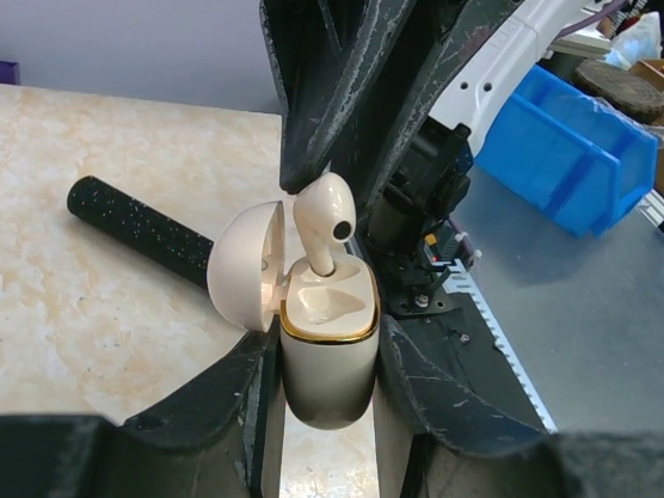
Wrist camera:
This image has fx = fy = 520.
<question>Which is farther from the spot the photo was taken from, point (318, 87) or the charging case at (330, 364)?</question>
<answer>Point (318, 87) is farther.</answer>
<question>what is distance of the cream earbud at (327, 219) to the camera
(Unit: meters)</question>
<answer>The camera is 0.123 meters from the cream earbud at (327, 219).</answer>
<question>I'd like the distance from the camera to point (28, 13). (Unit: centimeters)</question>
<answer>59.8 centimeters or so.</answer>
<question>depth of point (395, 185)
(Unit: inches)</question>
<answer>18.9 inches or so.</answer>
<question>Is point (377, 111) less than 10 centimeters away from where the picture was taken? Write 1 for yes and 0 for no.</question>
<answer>0</answer>
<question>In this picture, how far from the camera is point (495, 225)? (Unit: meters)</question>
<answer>I'd estimate 0.646 meters.</answer>
